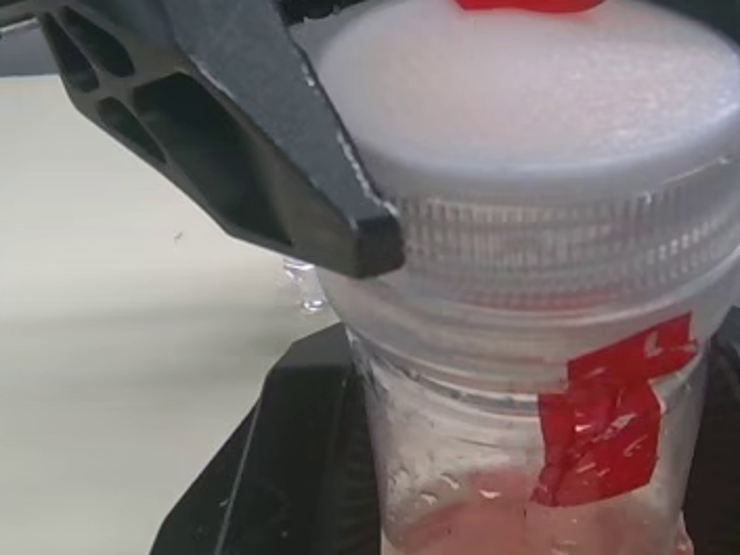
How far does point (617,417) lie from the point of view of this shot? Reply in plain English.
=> Around 6.3 cm.
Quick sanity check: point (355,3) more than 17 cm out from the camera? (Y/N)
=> N
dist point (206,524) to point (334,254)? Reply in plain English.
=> It's about 2.2 cm.
